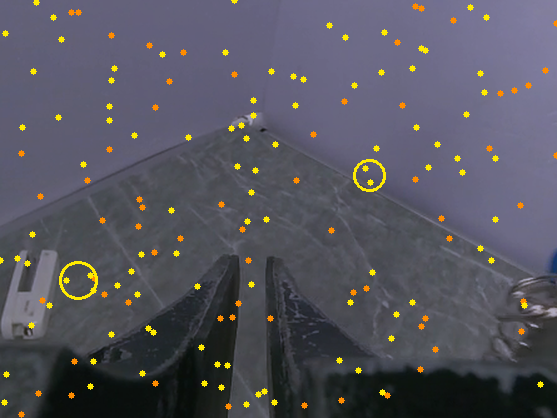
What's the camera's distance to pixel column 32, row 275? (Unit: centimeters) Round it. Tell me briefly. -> About 50 centimeters from the camera.
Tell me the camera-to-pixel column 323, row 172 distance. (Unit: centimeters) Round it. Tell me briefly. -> Maybe 78 centimeters.
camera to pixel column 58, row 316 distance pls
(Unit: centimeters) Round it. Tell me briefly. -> Looks like 49 centimeters.
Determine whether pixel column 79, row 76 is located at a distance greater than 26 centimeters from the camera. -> yes
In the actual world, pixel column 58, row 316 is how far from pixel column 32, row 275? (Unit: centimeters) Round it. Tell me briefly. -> ~5 centimeters
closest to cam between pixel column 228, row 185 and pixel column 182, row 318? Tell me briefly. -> Pixel column 182, row 318, by the look of it.
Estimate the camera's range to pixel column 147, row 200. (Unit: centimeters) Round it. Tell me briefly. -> Approximately 66 centimeters.
